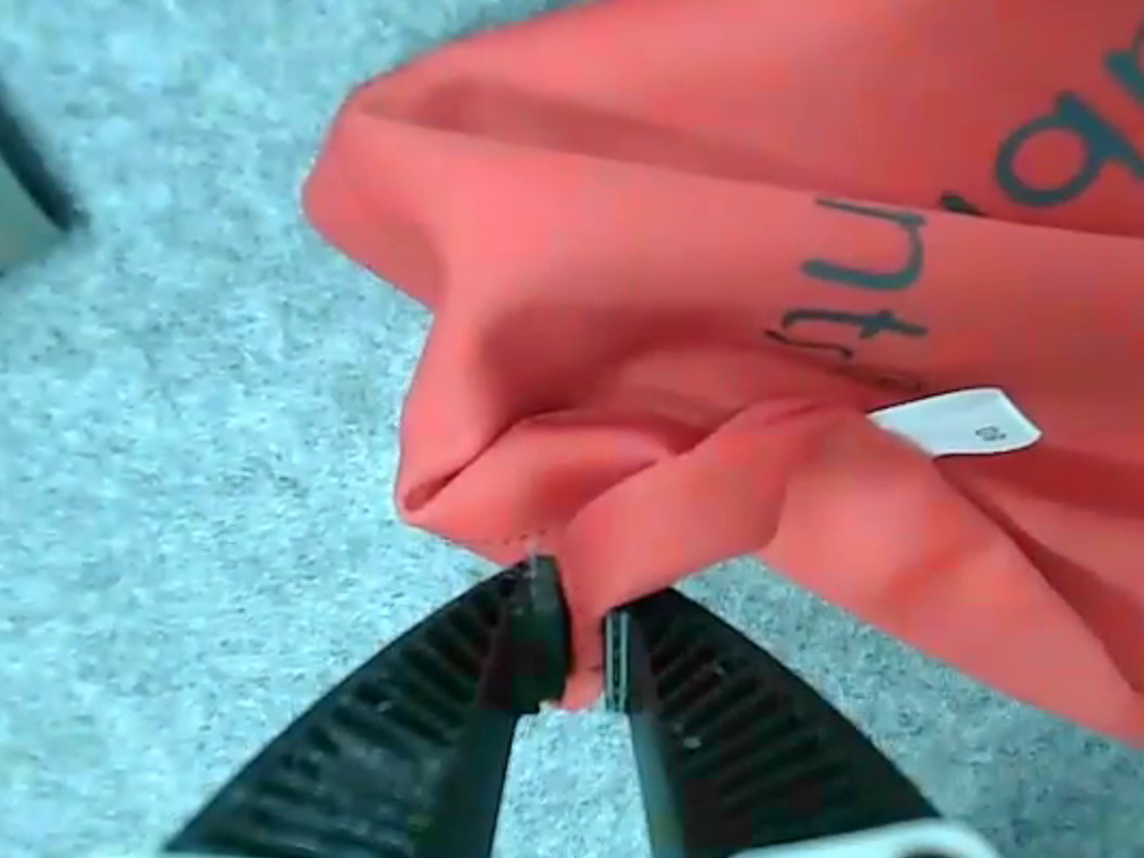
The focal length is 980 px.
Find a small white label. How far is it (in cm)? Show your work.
Position in the image: (973, 420)
Edges: (881, 427), (1027, 418)
Size in pixels = √((1027 − 881)² + (427 − 418)²) = 146 px
True size ≈ 1.9 cm
Distance = focal length × true size ÷ size in pixels = 980 × 1.9 ÷ 146 = 12.8 cm
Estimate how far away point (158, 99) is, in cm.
13.5
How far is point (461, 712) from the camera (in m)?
0.10
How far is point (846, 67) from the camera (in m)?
0.11
